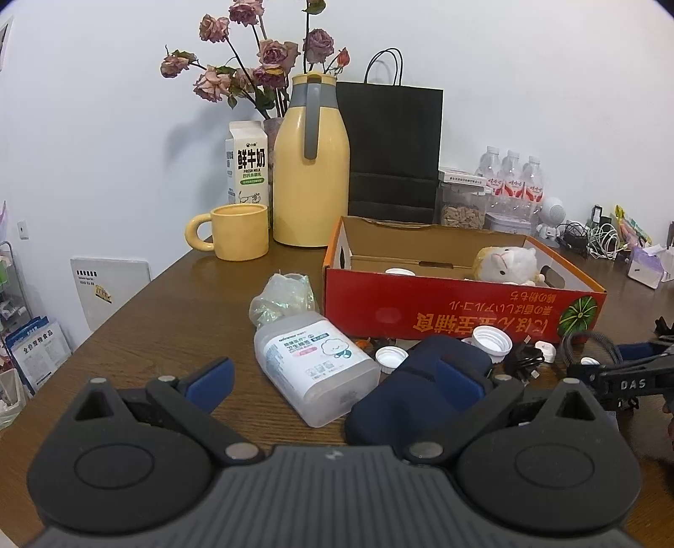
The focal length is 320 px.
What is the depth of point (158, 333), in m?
0.299
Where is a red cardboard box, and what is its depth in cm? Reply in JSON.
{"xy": [462, 312], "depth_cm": 28.4}
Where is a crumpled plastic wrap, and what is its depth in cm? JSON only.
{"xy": [283, 295], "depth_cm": 28.1}
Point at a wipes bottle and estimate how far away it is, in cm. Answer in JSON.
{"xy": [315, 362], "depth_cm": 21.2}
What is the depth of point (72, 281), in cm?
94.6
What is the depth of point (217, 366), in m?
0.120
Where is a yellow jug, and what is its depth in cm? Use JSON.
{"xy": [312, 169], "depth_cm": 50.0}
